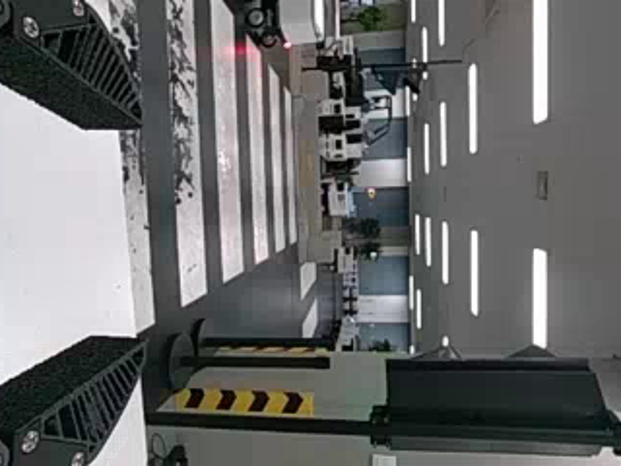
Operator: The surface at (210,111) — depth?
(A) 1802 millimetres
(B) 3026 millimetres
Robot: (B) 3026 millimetres
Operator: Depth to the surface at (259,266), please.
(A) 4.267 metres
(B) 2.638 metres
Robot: (A) 4.267 metres
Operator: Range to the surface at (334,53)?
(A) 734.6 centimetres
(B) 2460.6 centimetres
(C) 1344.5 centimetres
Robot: (A) 734.6 centimetres
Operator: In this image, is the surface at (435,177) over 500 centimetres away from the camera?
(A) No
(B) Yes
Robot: (B) Yes
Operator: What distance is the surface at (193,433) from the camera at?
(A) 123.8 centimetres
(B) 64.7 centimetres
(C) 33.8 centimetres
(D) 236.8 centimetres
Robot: (D) 236.8 centimetres
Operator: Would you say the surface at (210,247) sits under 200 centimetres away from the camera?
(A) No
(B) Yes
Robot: (A) No
